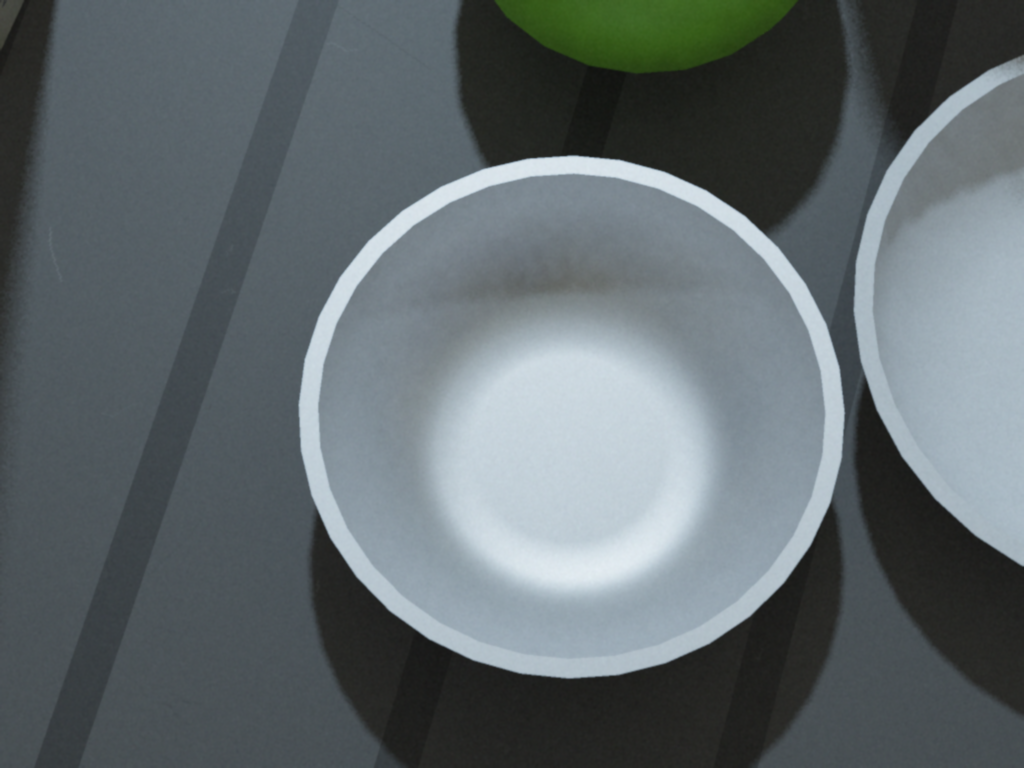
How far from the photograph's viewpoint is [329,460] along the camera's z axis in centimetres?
42.0

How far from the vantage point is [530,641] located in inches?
16.49

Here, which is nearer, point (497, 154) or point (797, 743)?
point (797, 743)

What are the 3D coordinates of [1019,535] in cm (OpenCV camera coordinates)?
(8.2, 2.4, 42.3)

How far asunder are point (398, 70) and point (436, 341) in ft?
0.18

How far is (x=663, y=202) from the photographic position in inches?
17.06

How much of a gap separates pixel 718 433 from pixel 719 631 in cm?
4.4

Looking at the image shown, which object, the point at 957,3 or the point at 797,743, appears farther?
the point at 957,3

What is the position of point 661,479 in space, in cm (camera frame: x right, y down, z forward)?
(2.5, 1.6, 43.9)

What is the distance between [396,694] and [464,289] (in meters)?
0.07

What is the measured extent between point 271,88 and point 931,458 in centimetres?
13.4

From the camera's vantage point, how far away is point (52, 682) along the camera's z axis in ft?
1.42

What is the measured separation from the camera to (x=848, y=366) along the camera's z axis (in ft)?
1.48

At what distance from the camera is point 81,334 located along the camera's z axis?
45.1 centimetres

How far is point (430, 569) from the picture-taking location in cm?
42.8

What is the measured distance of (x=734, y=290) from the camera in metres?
0.44

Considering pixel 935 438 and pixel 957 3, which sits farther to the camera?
pixel 957 3

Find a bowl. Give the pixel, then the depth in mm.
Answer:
[571, 417], 443 mm
